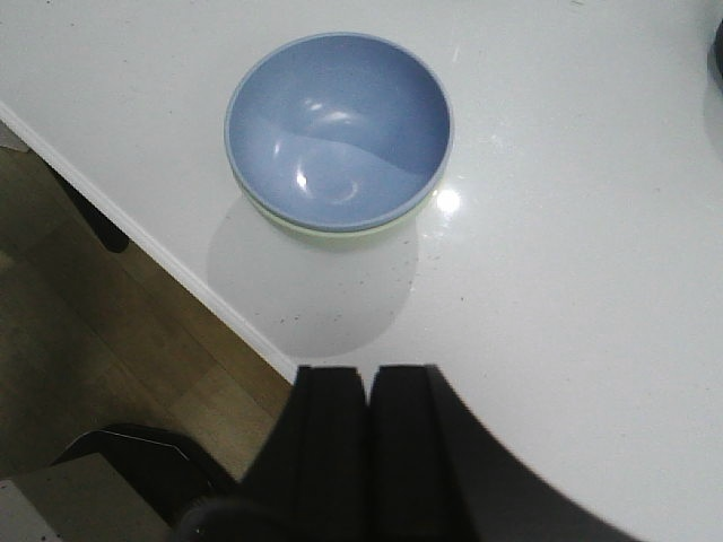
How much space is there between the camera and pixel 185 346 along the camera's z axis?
44.47 inches

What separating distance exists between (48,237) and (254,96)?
107.7 cm

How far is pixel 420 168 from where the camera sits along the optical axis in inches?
14.02

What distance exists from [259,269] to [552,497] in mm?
308

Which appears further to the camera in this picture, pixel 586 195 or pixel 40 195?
pixel 40 195

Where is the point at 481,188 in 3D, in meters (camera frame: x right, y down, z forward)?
(0.088, -0.050, 0.397)

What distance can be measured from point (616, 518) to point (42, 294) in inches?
46.71

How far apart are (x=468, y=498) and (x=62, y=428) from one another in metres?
1.18

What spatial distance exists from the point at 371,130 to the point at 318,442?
0.32m

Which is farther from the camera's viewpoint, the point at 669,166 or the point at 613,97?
the point at 613,97

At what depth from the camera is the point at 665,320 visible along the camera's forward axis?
0.36 meters

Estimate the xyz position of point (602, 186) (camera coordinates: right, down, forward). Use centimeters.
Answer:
(17.4, -5.0, 39.7)

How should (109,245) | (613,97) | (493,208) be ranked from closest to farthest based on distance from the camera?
(493,208), (613,97), (109,245)

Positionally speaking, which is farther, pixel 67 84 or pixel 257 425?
pixel 257 425

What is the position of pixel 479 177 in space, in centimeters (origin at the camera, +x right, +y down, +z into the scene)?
(8.7, -5.8, 40.0)

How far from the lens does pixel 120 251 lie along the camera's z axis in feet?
3.98

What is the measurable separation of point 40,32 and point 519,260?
418mm

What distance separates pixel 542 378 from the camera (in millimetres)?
339

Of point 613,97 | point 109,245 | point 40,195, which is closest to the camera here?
point 613,97

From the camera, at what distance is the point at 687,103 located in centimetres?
43.1

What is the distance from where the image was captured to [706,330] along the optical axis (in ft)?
1.16

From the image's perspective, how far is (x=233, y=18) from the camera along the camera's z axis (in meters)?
0.46

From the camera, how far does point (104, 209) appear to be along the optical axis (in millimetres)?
387
